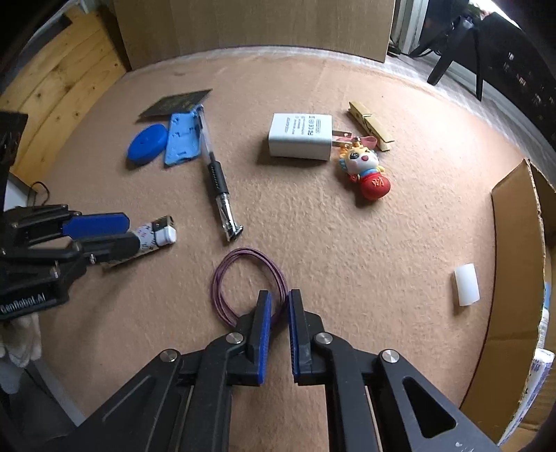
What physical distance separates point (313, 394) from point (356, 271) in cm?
8.5

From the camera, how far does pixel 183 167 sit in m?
0.170

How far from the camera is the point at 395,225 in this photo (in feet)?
0.452

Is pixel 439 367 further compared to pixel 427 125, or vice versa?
pixel 427 125

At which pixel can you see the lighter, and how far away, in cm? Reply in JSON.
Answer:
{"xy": [158, 236], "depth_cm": 14.1}

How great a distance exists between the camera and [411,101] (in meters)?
0.178

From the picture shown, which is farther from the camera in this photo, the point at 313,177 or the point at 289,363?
the point at 313,177

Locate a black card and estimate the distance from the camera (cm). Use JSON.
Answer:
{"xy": [174, 103], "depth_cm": 20.0}

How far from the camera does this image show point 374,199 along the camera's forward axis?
0.458 ft

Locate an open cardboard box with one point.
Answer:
[514,261]

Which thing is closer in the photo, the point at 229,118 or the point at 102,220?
the point at 102,220

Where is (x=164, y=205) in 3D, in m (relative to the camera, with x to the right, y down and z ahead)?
(-0.096, -0.030, 0.160)

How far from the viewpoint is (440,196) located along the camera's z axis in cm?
14.1

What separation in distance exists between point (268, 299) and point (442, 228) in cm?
14.2

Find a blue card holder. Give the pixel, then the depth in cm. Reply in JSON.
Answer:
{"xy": [182, 139], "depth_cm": 17.5}

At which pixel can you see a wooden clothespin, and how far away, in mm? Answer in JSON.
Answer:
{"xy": [370, 125], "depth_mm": 155}

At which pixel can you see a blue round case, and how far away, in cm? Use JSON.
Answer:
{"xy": [146, 144], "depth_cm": 17.1}

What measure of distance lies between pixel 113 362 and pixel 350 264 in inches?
8.33

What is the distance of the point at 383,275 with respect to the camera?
0.129 metres

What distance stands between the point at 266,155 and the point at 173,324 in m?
0.147

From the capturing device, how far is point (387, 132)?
0.149m

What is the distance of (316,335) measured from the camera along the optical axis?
0.080m

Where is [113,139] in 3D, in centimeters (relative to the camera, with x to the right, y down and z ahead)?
(-22.9, -14.1, 20.6)
